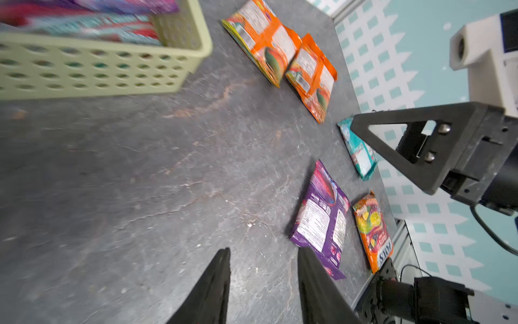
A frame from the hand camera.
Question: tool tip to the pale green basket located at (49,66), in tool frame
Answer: 14.5 cm to the left, 8.4 cm up and 7.4 cm forward.

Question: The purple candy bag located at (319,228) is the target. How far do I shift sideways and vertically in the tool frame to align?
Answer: 9.9 cm to the right and 15.3 cm down.

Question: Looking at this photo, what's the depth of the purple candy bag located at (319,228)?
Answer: 30.9 cm.

